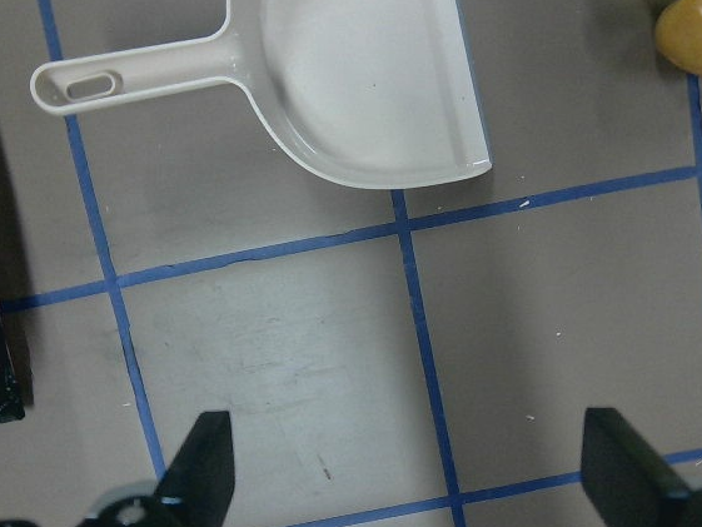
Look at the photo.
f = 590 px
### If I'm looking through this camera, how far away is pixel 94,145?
46.1 centimeters

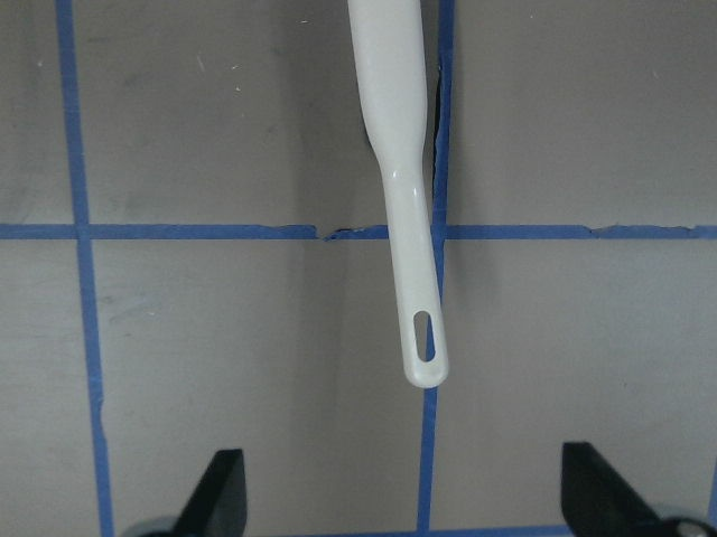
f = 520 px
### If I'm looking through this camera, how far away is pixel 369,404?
38.2 centimeters

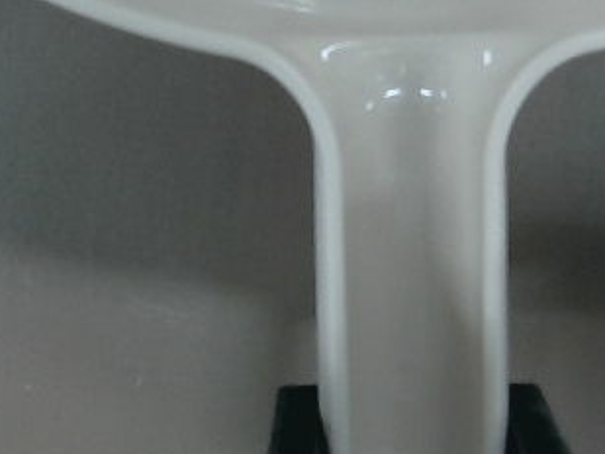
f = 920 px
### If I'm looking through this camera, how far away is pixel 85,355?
22.4 centimeters

